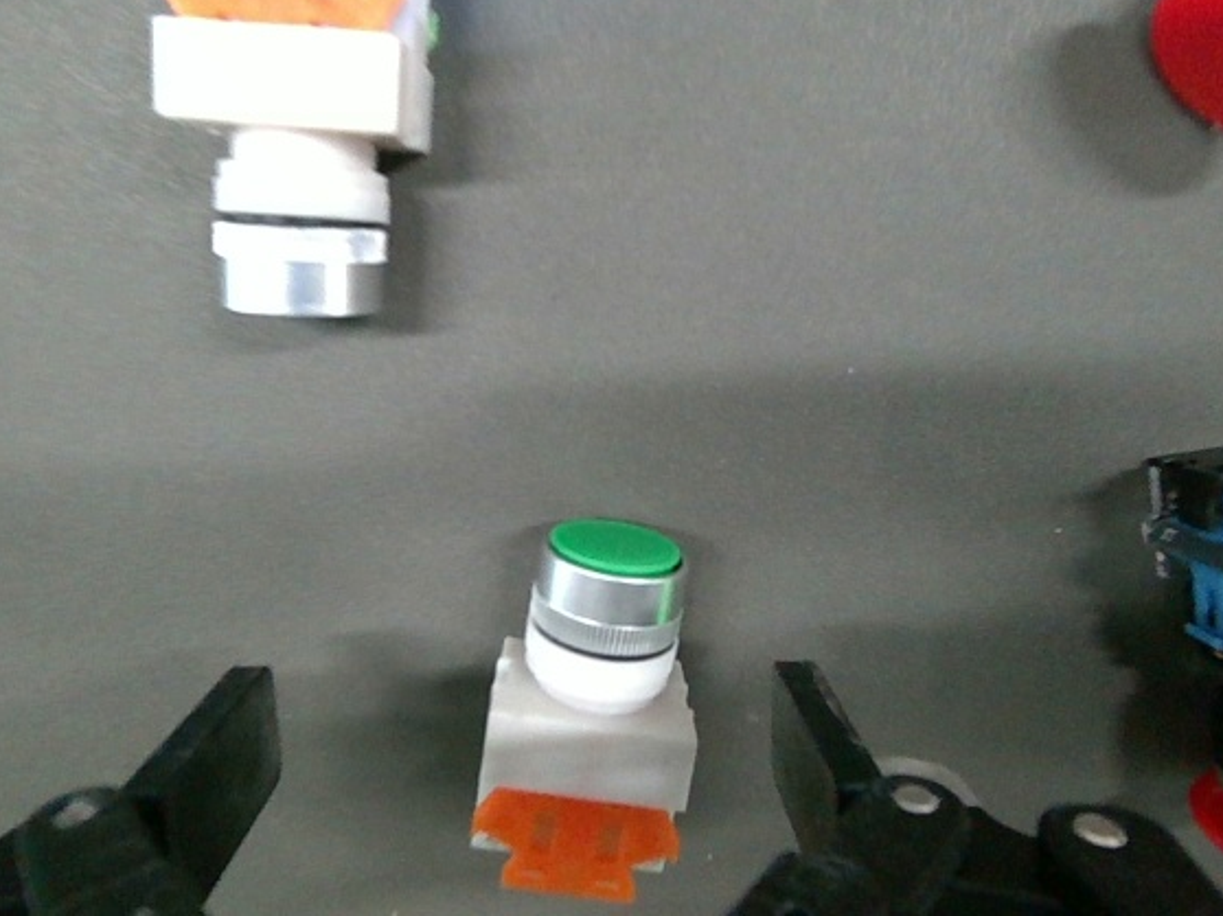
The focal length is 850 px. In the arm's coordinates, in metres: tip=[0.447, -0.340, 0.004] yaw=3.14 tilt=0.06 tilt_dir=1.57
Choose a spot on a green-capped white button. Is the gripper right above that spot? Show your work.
Green-capped white button: pixel (608, 676)
Going straight down, the gripper lands at: (527, 720)
Gap right in the picture: about 0.015 m
Gap up in the picture: about 0.016 m
Picture right, in the arm's axes = (cos(yaw), sin(yaw)) = (cos(3.14), sin(3.14)) = (-1.000, 0.002)
Picture up, in the arm's axes = (-sin(yaw), cos(yaw)) = (-0.002, -1.000)
Move = gap right * picture right + gap up * picture up = 0.015 * (-1.000, 0.002) + 0.016 * (-0.002, -1.000) = (-0.015, -0.016) m
Target = tip + move = (0.447, -0.340) + (-0.015, -0.016) = (0.432, -0.356) m
Distance to move = sqrt((-0.015)^2 + (-0.016)^2) = 0.022 m
Lined up (within 0.02 m)? 0.022 >= 0.02, so no
